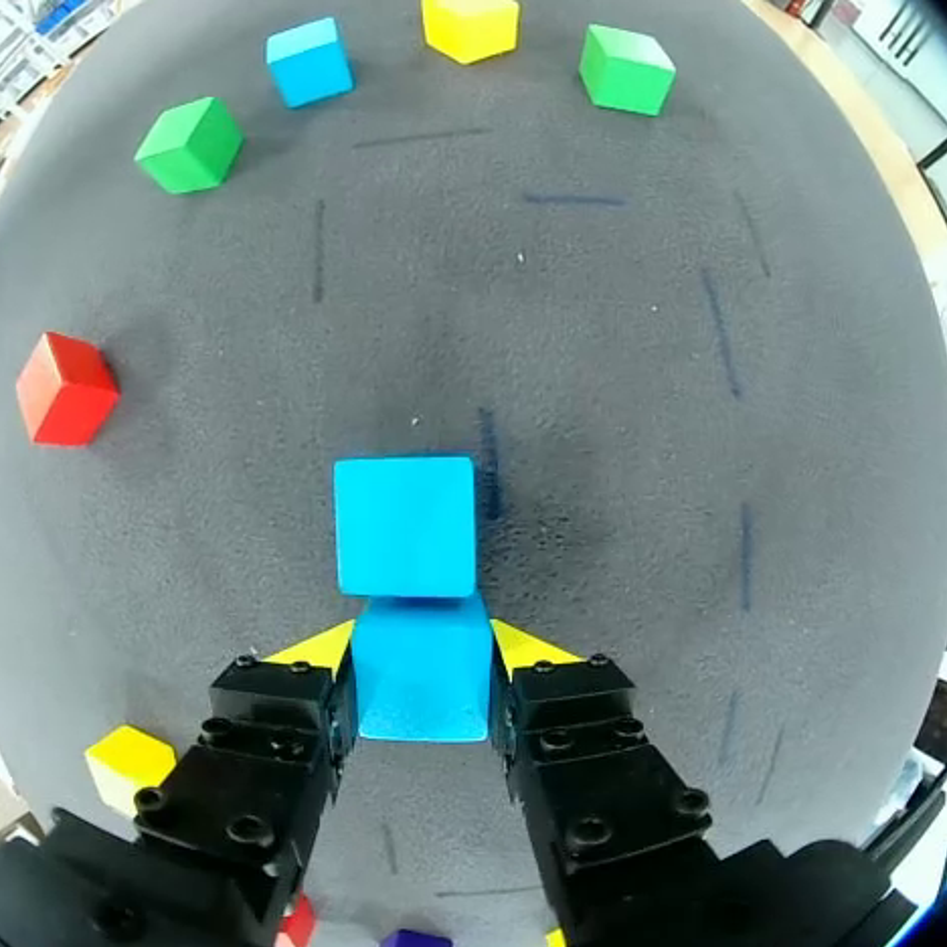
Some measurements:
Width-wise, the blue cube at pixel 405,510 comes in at 2.9 cm.
